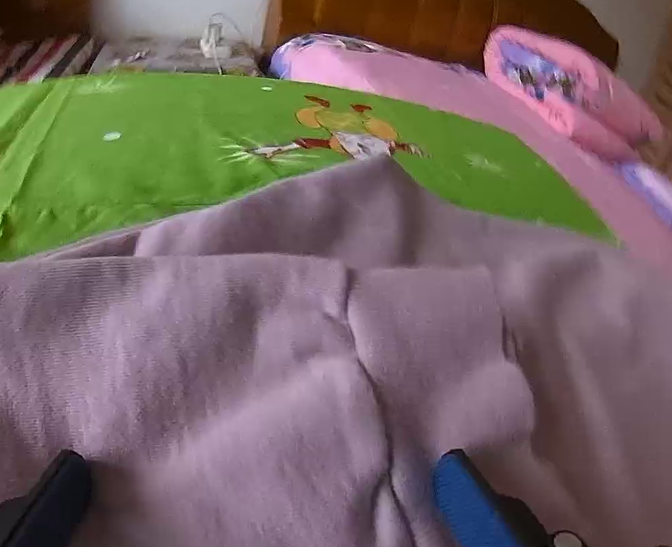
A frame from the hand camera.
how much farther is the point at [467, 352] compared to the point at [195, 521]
around 1.8 in

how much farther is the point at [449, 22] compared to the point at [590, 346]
around 44.5 in

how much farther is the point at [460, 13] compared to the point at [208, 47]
around 8.7 in

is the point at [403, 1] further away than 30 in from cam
yep

